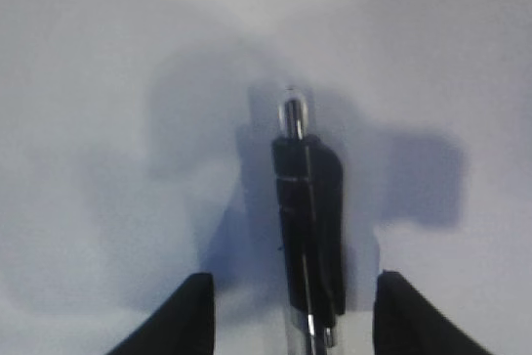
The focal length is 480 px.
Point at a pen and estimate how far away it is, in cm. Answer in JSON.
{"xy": [307, 169], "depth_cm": 10.8}
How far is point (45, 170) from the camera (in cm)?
11.4
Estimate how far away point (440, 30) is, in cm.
10.8
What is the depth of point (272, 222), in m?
0.121
